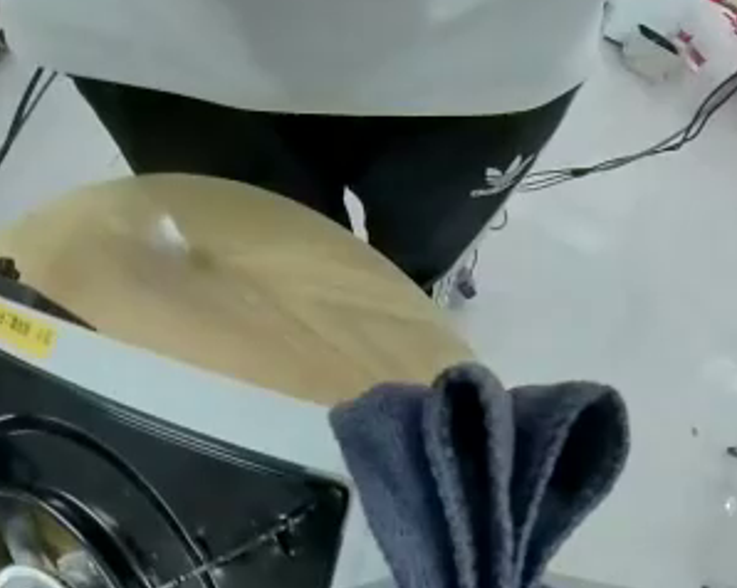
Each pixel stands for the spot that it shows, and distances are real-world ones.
The estimated distance from the spot at pixel <194, 277> to the spot at pixel <241, 228> is 42 mm.
From the lens, the spot at pixel <639, 263> is about 1056 mm away.
A string stretched from the spot at pixel <728, 337> to the spot at pixel <649, 60> would measure 1439 mm.
Subtracting the depth of the spot at pixel <728, 337> from that of the spot at pixel <649, 60> gives 506 mm.
In the depth comparison of the spot at pixel <159, 391> and the spot at pixel <194, 277>, the closer one is the spot at pixel <159, 391>.
Between the spot at pixel <241, 228> and the spot at pixel <676, 90>, the one that comes first in depth is the spot at pixel <241, 228>.
The actual distance between the spot at pixel <639, 263> and the spot at pixel <159, 391> is close to 1351 mm.
